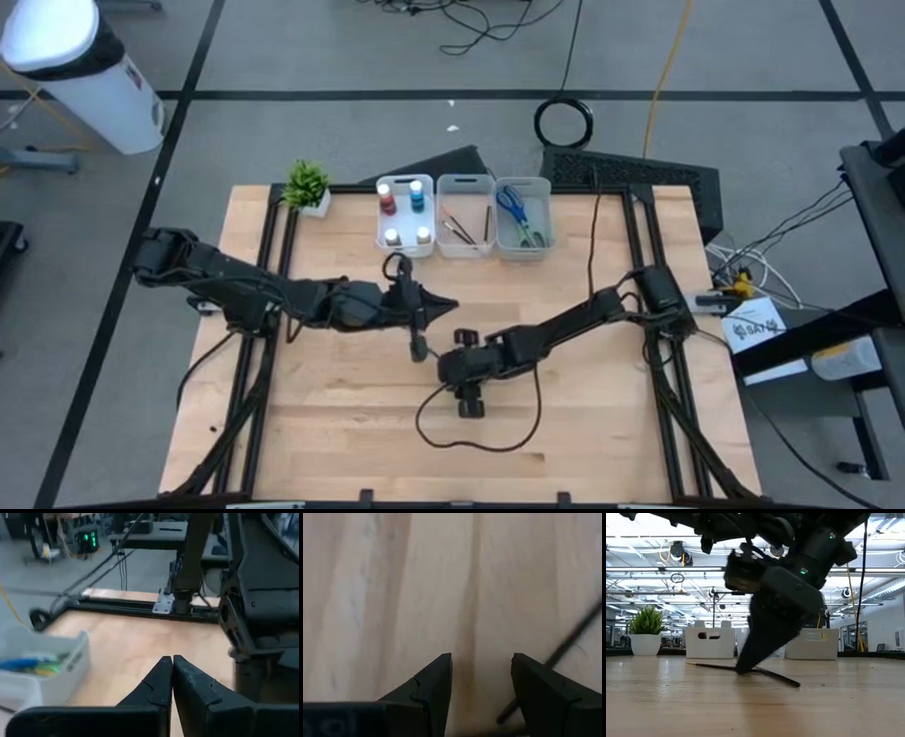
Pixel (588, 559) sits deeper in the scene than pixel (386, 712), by 2.4 inches.
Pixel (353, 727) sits 1.3 inches from the camera.
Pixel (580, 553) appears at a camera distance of 3.9 inches.
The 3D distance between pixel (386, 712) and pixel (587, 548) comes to 4.5 inches.
